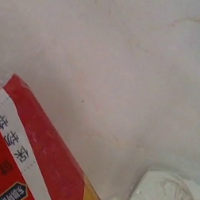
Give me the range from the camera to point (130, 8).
The camera is 15.5 centimeters from point (130, 8).
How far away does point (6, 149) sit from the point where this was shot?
8.8 centimeters, roughly.
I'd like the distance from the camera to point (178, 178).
Looks like 18.5 centimeters.
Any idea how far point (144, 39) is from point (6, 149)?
I get 9.8 centimeters.
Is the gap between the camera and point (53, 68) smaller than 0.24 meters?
Yes.
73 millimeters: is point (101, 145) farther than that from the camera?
Yes.
